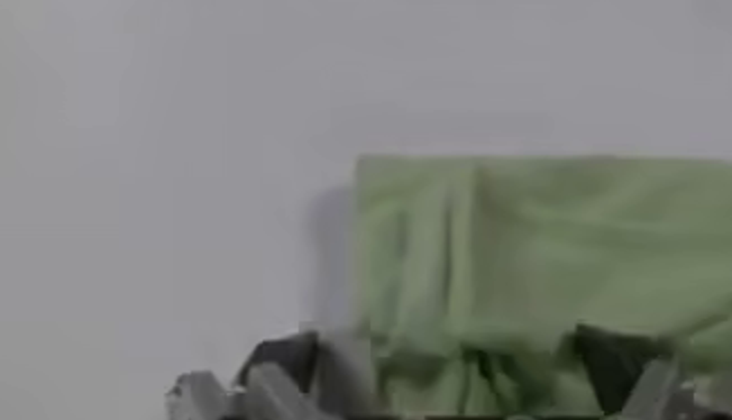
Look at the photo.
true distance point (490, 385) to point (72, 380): 13 cm.
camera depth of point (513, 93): 35 cm.
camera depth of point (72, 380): 24 cm.
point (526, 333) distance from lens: 25 cm.
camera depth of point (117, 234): 29 cm.
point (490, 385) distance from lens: 25 cm.
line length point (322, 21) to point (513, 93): 12 cm.
